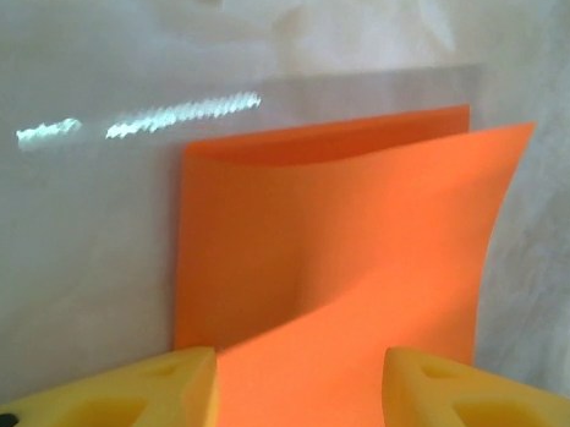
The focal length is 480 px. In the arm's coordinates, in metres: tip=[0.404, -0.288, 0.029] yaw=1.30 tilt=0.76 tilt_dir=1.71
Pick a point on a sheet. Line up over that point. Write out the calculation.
Sheet: at (340, 250)
Spot straight below the gripper: (267, 348)
Error right in the picture ≈ 0.019 m
Error up in the picture ≈ 0.018 m
Picture right, in the arm's axes = (cos(yaw), sin(yaw)) = (cos(1.30), sin(1.30)) = (0.267, 0.964)
Picture up, in the arm's axes = (-sin(yaw), cos(yaw)) = (-0.964, 0.267)
Move = error right × picture right + error up × picture up = 0.019 × (0.267, 0.964) + 0.018 × (-0.964, 0.267) = (-0.012, 0.023) m
Target = tip + move = (0.404, -0.288) + (-0.012, 0.023) = (0.392, -0.265) m
Length of the move = √((-0.012)² + 0.023²) = 0.026 m
Lined up already (within 0.02 m)? 0.026 ≥ 0.02, so no
